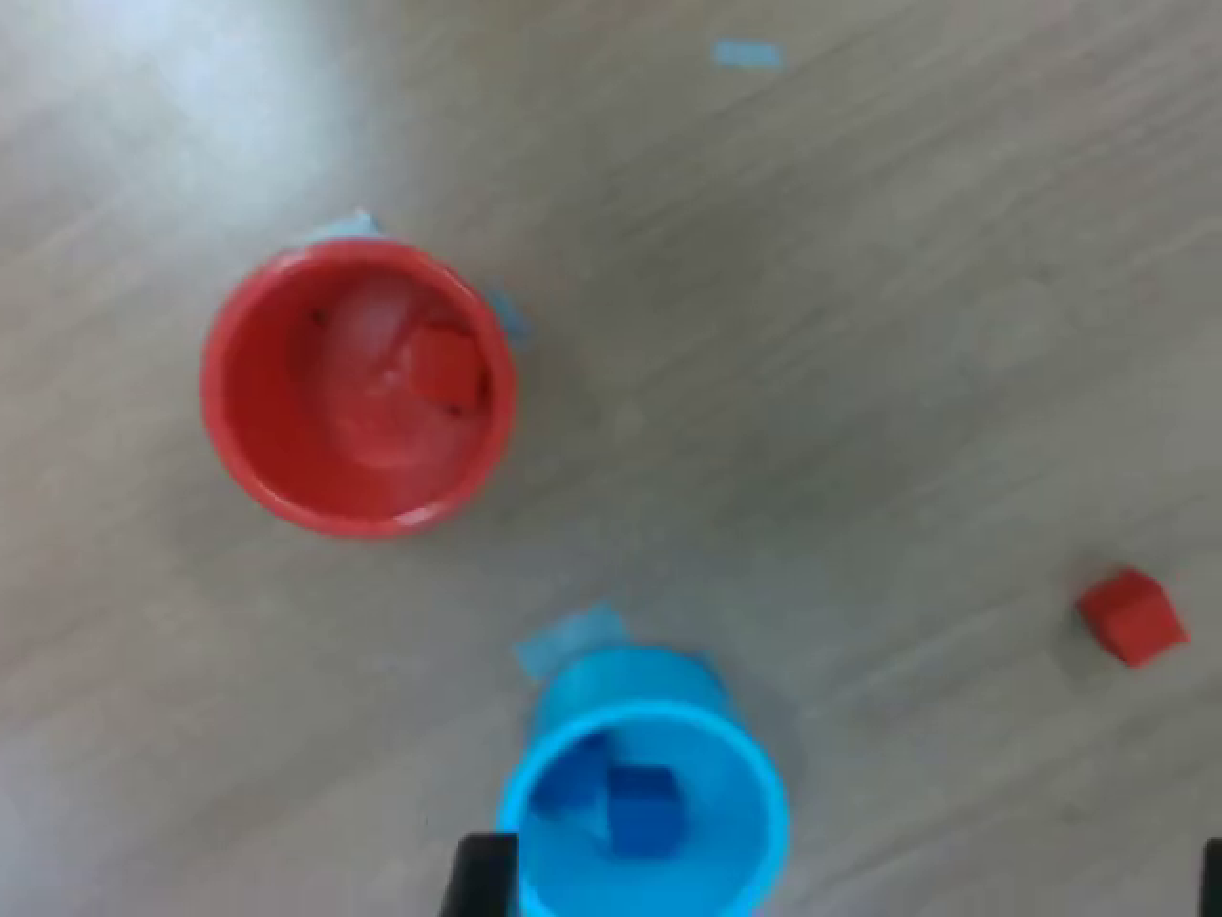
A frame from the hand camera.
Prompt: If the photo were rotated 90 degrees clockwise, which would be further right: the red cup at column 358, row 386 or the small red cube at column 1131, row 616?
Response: the red cup

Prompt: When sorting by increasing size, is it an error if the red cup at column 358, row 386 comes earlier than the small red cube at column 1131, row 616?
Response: yes

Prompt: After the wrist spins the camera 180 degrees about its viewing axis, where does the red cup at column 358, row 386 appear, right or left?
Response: right

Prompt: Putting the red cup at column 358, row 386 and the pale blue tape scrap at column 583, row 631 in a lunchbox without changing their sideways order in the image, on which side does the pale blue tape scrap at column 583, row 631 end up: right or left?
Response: right

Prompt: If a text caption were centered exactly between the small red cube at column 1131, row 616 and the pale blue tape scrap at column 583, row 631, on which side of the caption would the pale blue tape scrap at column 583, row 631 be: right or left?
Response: left

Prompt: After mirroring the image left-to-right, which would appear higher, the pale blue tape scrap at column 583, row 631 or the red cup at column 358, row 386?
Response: the red cup

